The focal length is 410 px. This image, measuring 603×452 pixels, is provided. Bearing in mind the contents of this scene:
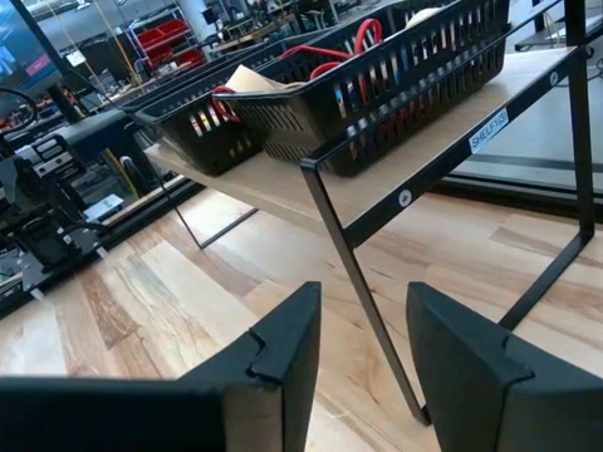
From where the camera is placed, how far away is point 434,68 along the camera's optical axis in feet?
0.722

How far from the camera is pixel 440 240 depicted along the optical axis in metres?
0.376

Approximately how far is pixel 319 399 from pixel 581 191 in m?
0.243

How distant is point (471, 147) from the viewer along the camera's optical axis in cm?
20.0

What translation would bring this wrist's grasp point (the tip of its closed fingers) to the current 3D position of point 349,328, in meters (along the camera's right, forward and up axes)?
(0.023, 0.222, -0.064)

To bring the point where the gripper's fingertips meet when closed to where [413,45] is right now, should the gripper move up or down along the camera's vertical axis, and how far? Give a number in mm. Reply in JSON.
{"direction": "up", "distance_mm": 113}

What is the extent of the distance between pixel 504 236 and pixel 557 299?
0.276ft

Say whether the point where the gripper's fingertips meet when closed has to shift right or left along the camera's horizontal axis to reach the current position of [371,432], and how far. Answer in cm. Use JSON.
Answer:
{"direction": "right", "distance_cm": 2.6}

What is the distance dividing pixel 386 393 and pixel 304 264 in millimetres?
189

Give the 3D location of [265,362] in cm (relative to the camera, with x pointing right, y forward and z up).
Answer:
(-0.6, 6.4, -2.1)

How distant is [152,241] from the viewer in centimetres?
65.6

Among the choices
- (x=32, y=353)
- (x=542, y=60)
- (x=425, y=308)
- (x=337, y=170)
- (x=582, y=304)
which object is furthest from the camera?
(x=32, y=353)

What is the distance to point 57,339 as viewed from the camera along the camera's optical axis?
0.513 m

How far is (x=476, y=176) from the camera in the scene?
41.4 centimetres

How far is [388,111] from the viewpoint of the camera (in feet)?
0.674

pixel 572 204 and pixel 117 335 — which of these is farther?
pixel 117 335

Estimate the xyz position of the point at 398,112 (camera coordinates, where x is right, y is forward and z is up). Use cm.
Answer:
(5.2, 21.5, 6.1)

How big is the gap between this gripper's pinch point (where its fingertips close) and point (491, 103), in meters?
0.165

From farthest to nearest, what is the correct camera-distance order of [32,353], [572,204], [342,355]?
1. [32,353]
2. [572,204]
3. [342,355]

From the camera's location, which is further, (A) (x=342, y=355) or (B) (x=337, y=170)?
(A) (x=342, y=355)

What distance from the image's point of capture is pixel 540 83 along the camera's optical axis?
8.78 inches

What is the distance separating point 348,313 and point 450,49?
21.7cm

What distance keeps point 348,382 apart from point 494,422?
0.798 feet

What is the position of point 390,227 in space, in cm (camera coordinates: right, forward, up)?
(9.4, 42.7, -0.2)

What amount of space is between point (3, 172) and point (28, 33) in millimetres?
637

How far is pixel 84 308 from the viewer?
1.819 ft

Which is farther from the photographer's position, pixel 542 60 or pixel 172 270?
pixel 172 270
